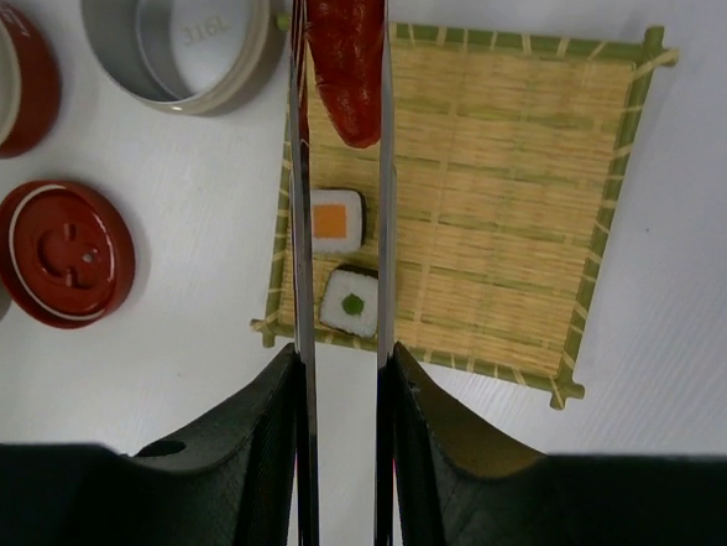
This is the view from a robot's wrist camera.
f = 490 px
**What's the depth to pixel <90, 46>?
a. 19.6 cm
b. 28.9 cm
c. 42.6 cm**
b.

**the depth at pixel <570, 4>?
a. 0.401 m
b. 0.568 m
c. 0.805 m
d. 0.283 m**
d.

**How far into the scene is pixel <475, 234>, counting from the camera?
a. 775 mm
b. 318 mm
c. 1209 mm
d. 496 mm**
b.

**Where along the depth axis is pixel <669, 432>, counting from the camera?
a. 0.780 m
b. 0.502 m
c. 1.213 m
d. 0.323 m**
d.

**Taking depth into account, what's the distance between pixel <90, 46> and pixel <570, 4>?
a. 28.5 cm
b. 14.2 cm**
a.

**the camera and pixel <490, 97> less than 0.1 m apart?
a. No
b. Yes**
a.

